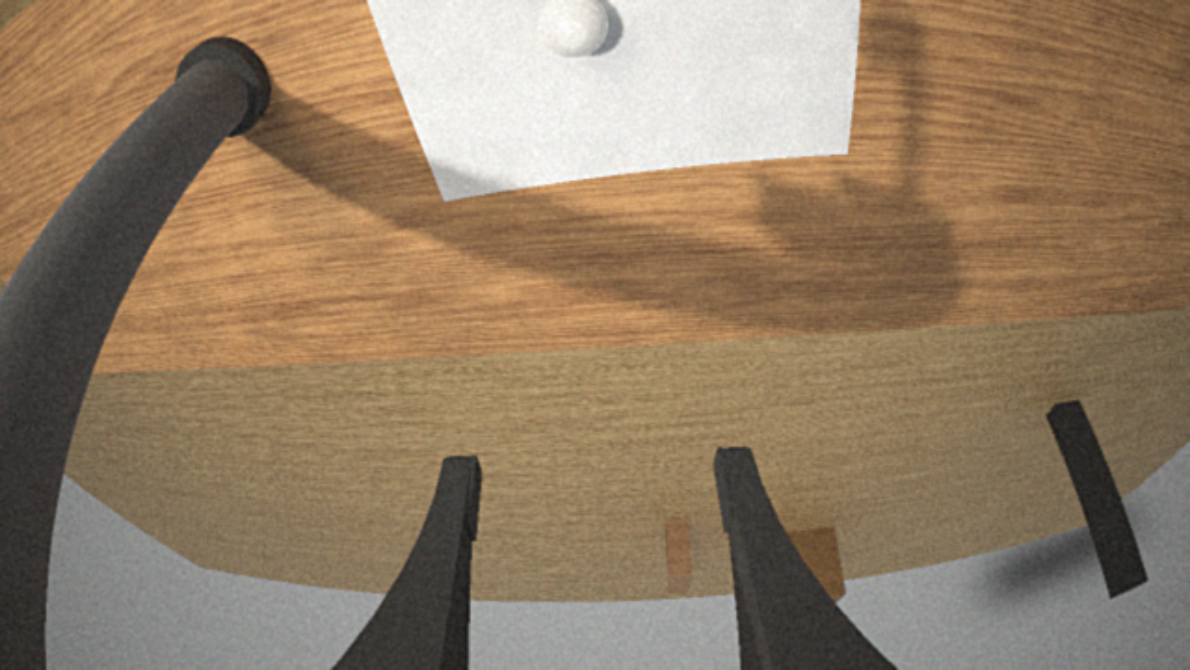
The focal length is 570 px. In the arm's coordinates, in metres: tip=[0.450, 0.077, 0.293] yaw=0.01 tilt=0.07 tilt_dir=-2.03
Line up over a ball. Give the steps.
Ball: pixel (573, 26)
Spot straight below the gripper: (597, 21)
Offset right in the picture ≈ -0.015 m
Offset up in the picture ≈ -0.001 m
Picture right, in the arm's axes = (cos(yaw), sin(yaw)) = (cos(0.01), sin(0.01)) = (1.000, 0.010)
Picture up, in the arm's axes = (-sin(yaw), cos(yaw)) = (-0.010, 1.000)
Move = offset right · picture right + offset up · picture up = -0.015 · (1.000, 0.010) + (-0.001) · (-0.010, 1.000) = (-0.015, -0.001) m
Goal = tip + move = (0.450, 0.077) + (-0.015, -0.001) = (0.435, 0.076) m
Distance to move = √((-0.015)² + (-0.001)²) = 0.015 m
Lined up already (within 0.02 m)? 0.015 < 0.02, so yes
